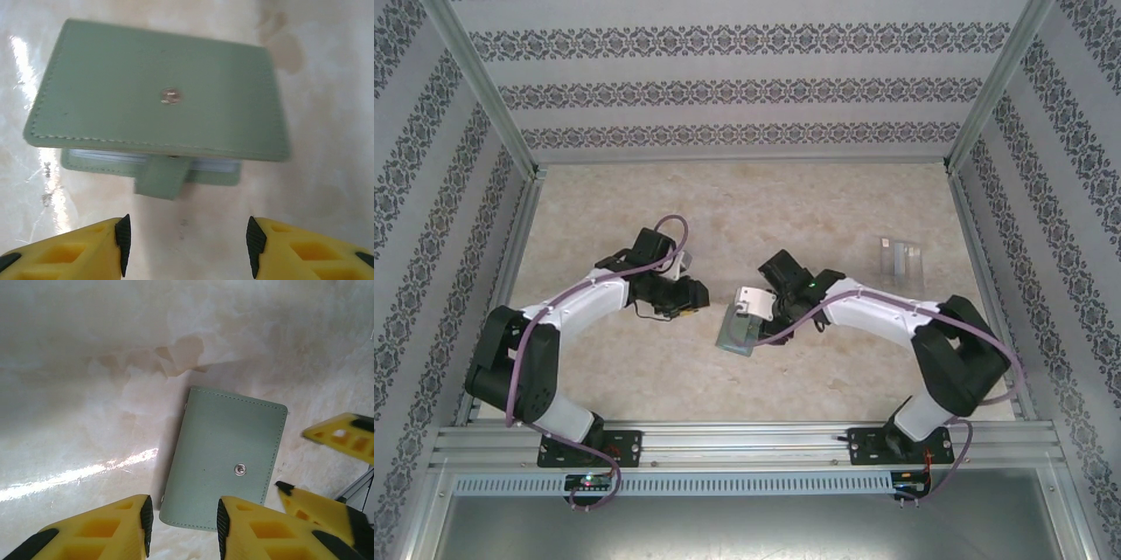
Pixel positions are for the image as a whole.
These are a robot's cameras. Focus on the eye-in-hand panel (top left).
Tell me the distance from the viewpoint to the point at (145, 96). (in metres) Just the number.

0.095

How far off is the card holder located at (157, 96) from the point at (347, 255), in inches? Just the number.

3.2

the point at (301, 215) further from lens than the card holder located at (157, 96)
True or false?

true

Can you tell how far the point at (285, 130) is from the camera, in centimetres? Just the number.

10.1

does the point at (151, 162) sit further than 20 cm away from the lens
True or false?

false

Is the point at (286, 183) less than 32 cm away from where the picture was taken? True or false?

true

